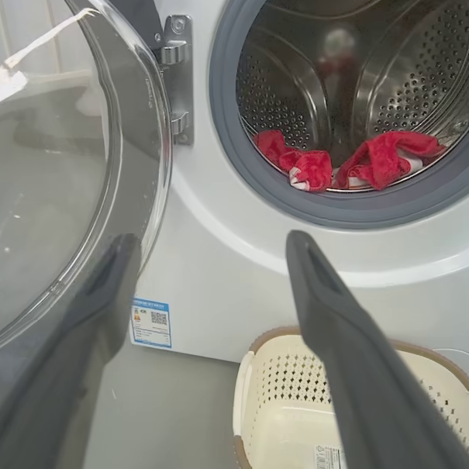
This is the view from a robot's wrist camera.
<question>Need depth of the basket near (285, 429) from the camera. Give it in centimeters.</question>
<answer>Its depth is about 57.9 cm.</answer>
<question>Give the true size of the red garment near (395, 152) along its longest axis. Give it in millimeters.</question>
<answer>Roughly 139 mm.</answer>
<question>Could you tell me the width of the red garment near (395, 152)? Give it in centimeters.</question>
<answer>6.5 cm wide.</answer>
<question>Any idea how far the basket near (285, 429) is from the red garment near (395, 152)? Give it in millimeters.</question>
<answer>Looks like 442 mm.</answer>
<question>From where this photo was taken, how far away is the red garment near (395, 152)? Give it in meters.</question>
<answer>I'd estimate 0.496 m.</answer>
